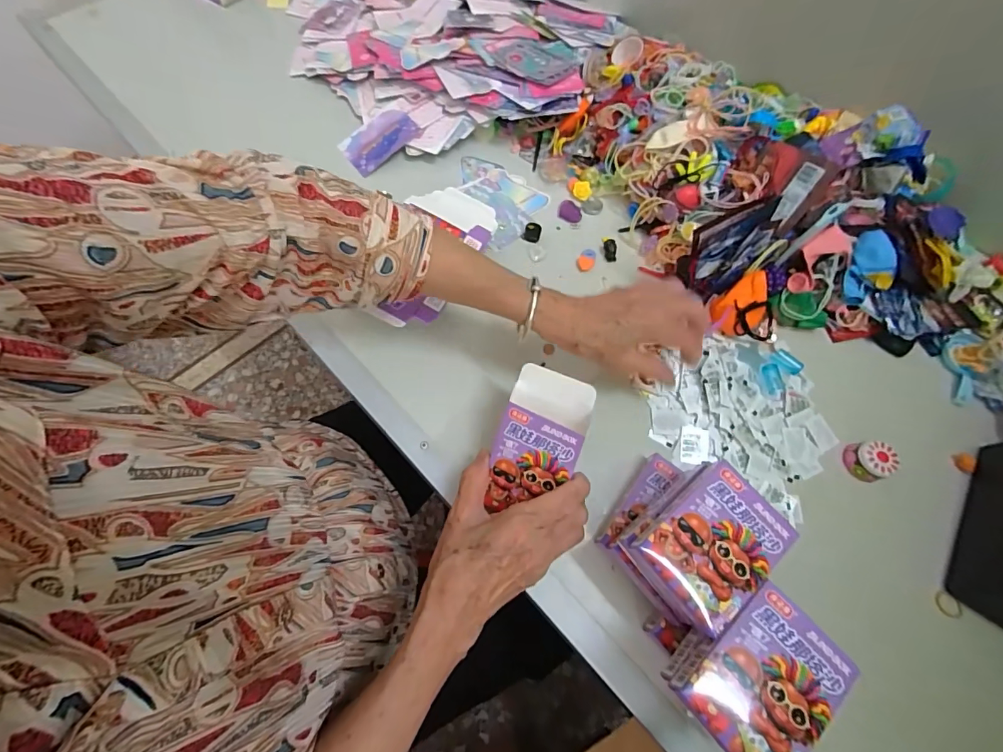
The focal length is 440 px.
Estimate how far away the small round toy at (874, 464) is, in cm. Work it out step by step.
Edge pixels: (841, 461), (900, 461)
True size ≈ 5.2 cm
Size in the image = 900 − 841 = 59 px
Distance from the camera = focal length × true size ÷ size in the image = 440 × 5.2 ÷ 59 = 38.8 cm
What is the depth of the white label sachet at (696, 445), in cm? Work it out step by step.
Edge pixels: (693, 426), (693, 466)
True size ≈ 3.6 cm
Size in the image = 466 − 426 = 40 px
Distance from the camera = focal length × true size ÷ size in the image = 440 × 3.6 ÷ 40 = 39.6 cm
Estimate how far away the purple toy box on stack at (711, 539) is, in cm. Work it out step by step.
Edge pixels: (760, 494), (660, 597)
True size ≈ 9.6 cm
Size in the image = √((760 − 660)² + (597 − 494)²) = 144 px
Distance from the camera = focal length × true size ÷ size in the image = 440 × 9.6 ÷ 144 = 29.3 cm
